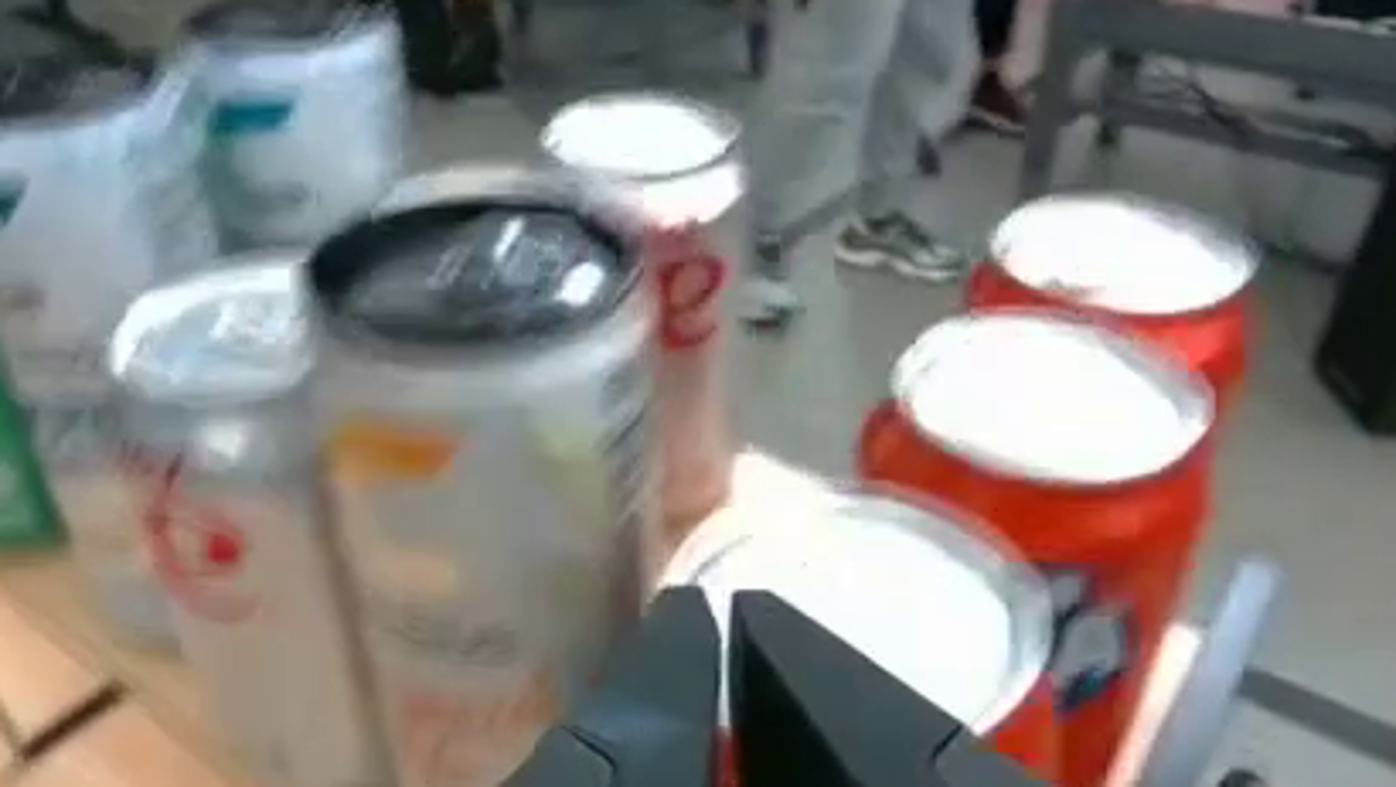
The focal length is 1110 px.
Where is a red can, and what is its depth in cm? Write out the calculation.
Location: (1040, 427)
Edge pixels: (858, 468), (1177, 595)
Size in the image = √((1177 - 858)² + (595 - 468)²) = 343 px
Physical size ≈ 6.0 cm
Distance = focal length × physical size / size in the image = 1110 × 6.0 / 343 = 19.4 cm
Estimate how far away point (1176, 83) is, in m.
2.922
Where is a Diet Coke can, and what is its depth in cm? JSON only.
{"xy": [209, 359], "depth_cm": 21.6}
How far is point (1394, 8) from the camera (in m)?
3.502
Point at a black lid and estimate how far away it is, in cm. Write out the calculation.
Location: (502, 267)
Edge pixels: (315, 287), (634, 255)
Size in the image = √((634 - 315)² + (287 - 255)²) = 321 px
Physical size ≈ 5.0 cm
Distance = focal length × physical size / size in the image = 1110 × 5.0 / 321 = 17.3 cm
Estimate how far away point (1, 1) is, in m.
3.997
